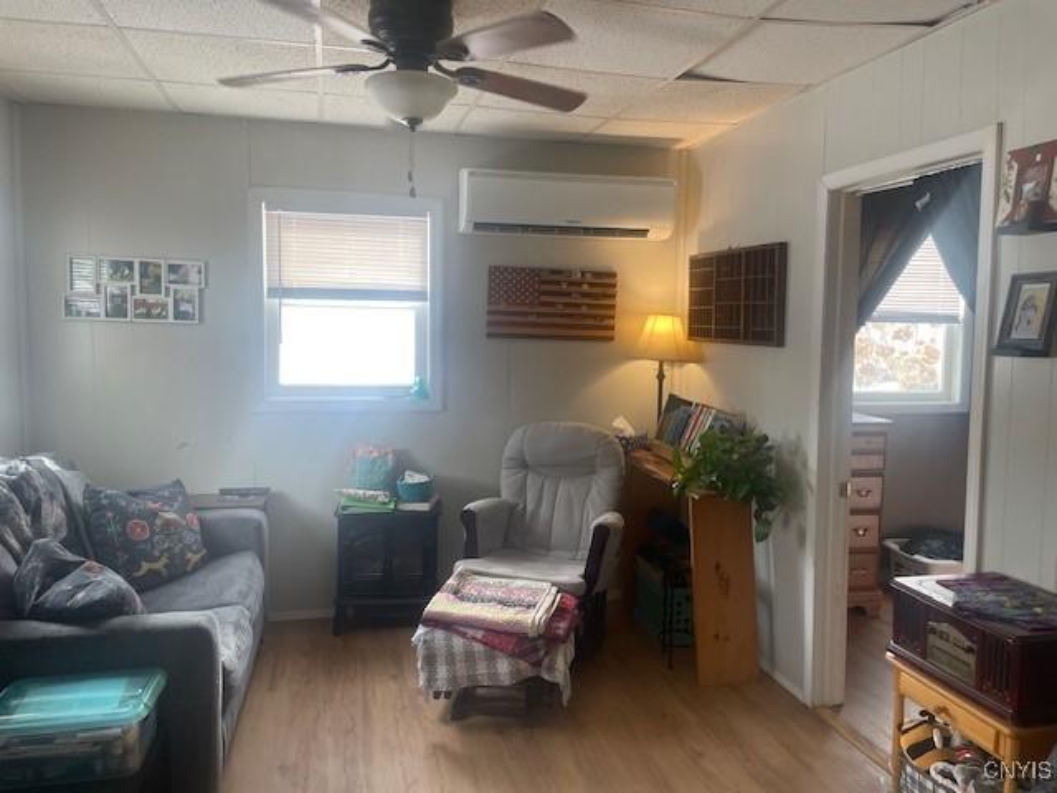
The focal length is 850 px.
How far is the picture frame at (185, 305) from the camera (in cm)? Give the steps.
Opposite edges: (185, 287), (185, 322)
Real size ≈ 17.0 cm
Size in pixels = 322 - 287 = 35 px
Distance from the camera = focal length · real size / size in pixels = 850 · 17.0 / 35 = 412.9 cm
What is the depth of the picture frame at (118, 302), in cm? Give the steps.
Opposite edges: (117, 284), (117, 320)
Real size ≈ 17.2 cm
Size in pixels = 320 - 284 = 36 px
Distance from the camera = focal length · real size / size in pixels = 850 · 17.2 / 36 = 406.1 cm
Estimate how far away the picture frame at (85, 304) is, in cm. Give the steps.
Opposite edges: (62, 305), (102, 305)
Real size ≈ 18.4 cm
Size in pixels = 102 - 62 = 40 px
Distance from the camera = focal length · real size / size in pixels = 850 · 18.4 / 40 = 391.0 cm
